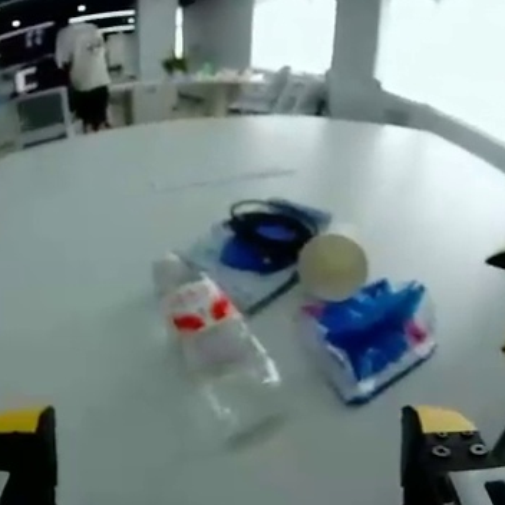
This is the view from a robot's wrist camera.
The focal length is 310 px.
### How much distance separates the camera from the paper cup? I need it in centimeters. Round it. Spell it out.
twenty-nine centimetres

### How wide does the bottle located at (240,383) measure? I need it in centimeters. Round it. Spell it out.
five centimetres

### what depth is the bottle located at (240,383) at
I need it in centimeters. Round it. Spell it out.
twenty-four centimetres

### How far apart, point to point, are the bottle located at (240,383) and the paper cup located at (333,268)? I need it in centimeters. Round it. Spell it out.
fourteen centimetres

